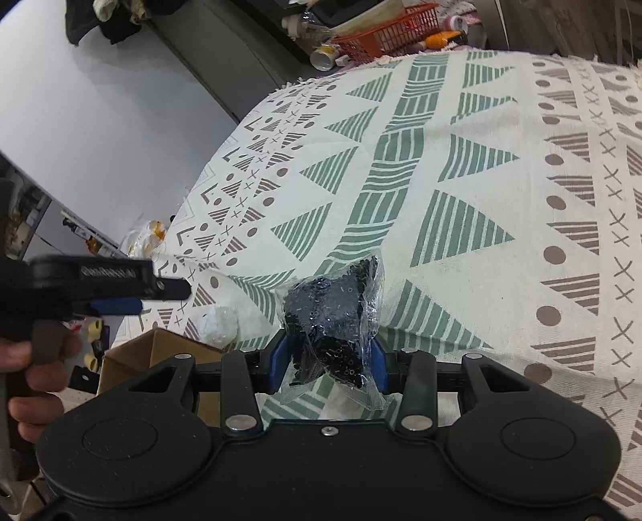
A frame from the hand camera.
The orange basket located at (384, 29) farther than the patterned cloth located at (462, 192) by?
0.158 meters
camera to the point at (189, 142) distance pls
1.323 meters
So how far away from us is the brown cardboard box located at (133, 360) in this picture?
0.262 meters
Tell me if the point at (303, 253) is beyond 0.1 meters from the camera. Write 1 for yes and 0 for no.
1
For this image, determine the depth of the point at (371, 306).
0.130 meters
